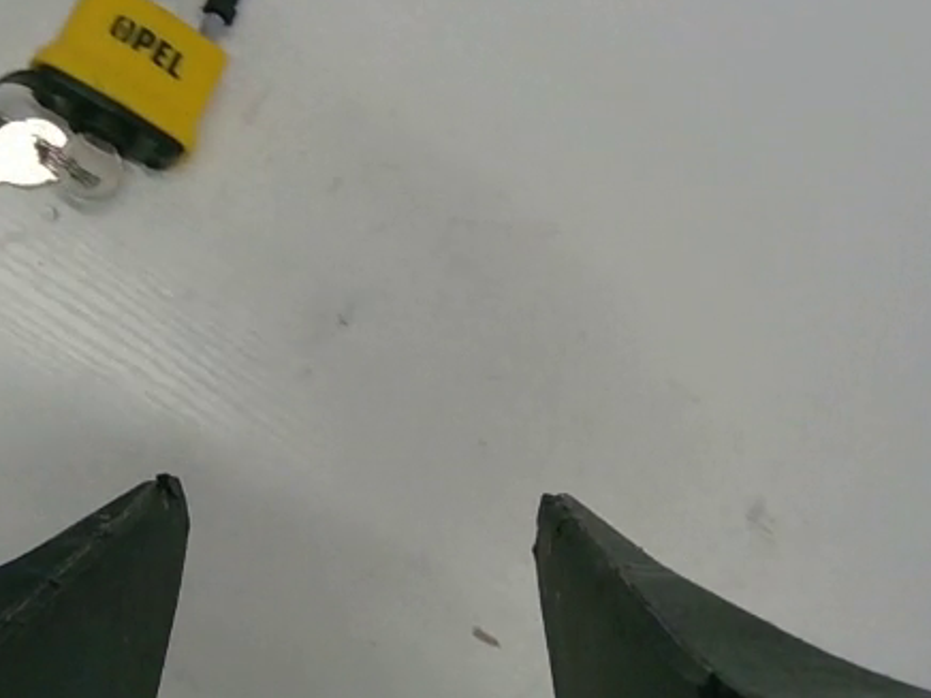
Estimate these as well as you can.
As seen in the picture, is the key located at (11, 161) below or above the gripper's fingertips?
The key located at (11, 161) appears above the gripper's fingertips in the picture.

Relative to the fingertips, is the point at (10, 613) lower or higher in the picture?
The point at (10, 613) is lower in the picture.

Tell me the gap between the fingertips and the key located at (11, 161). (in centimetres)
The distance separating the key located at (11, 161) from the fingertips is 18.5 centimetres.

